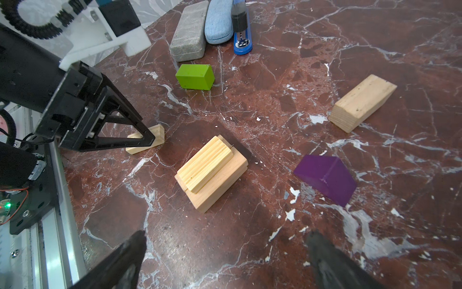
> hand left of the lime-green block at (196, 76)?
no
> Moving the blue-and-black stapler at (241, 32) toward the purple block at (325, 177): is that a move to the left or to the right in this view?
right
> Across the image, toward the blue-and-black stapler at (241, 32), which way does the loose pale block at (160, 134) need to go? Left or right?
right
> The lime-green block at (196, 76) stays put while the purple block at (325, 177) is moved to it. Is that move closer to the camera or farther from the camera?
farther
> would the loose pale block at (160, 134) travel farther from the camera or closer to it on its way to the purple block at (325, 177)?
closer
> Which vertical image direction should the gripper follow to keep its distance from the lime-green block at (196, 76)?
down
